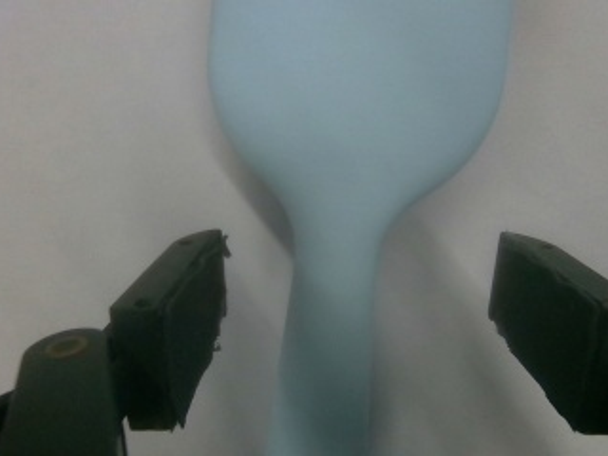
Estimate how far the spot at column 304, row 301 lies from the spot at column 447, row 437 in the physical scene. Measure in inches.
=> about 2.7 in
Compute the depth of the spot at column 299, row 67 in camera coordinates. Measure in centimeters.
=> about 9.5 cm
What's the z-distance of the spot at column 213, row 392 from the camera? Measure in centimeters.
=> about 13.1 cm
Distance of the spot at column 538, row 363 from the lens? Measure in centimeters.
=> about 7.9 cm
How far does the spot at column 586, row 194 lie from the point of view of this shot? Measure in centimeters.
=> about 12.6 cm
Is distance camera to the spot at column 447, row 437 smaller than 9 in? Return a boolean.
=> true
